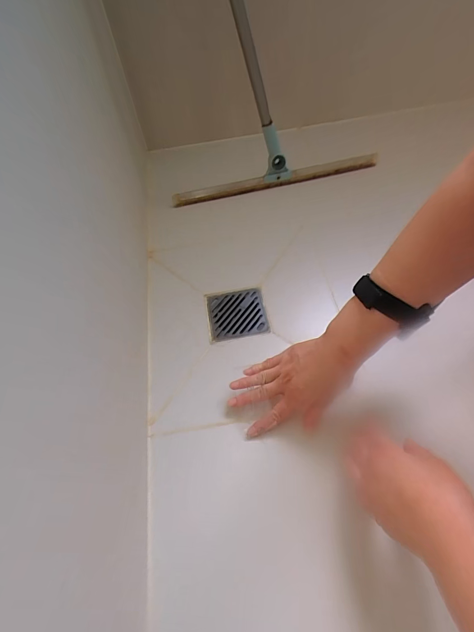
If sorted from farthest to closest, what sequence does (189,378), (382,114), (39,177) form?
(39,177)
(382,114)
(189,378)

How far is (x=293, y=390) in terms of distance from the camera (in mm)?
398

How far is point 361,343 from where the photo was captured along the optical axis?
1.101ft

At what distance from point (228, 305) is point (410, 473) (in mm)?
374

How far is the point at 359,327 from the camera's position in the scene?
330mm

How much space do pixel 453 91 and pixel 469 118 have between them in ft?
0.477

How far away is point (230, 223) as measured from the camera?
0.689m

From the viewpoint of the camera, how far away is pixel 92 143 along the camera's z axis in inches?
33.88

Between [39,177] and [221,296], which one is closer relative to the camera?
[221,296]

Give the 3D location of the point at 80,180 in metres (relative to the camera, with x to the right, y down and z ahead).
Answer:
(-0.487, -0.421, 0.978)

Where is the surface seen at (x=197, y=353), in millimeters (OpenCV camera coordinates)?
(-66, 61, 518)

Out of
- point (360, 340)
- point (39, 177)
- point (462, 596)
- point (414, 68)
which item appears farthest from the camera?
point (39, 177)

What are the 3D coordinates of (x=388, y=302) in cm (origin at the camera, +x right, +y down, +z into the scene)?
(15.4, -1.3, 31.8)

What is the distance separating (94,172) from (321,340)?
2.962 ft

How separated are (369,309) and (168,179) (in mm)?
844

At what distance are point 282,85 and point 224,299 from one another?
0.465 metres

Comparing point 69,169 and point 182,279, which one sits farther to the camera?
point 69,169

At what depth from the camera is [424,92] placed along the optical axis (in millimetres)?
782

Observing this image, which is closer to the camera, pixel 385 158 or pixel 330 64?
pixel 330 64

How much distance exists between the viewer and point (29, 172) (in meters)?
1.698

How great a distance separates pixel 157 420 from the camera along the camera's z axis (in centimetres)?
44.9

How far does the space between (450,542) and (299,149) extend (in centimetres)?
89.4

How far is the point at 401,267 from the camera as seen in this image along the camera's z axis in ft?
1.019
